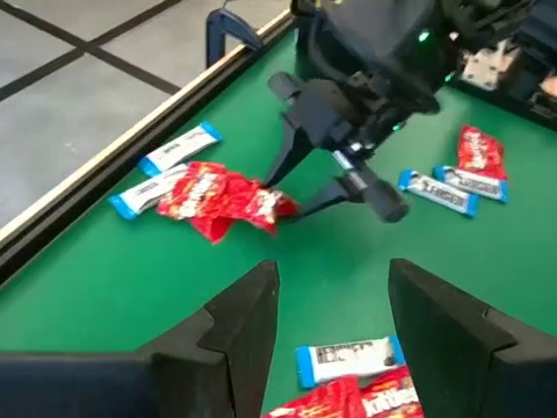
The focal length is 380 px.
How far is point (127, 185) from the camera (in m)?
0.386
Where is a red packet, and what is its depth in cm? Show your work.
Pixel: (478, 149)
Edges: (458, 146), (503, 157)
Apparent span = √((503 - 458)² + (157 - 146)²) = 46 px
Real span ≈ 6.3 cm
Depth = focal length · real span / apparent span = 380 · 6.3 / 46 = 52.0 cm
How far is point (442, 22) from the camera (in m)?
0.261
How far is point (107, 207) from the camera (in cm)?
36.7
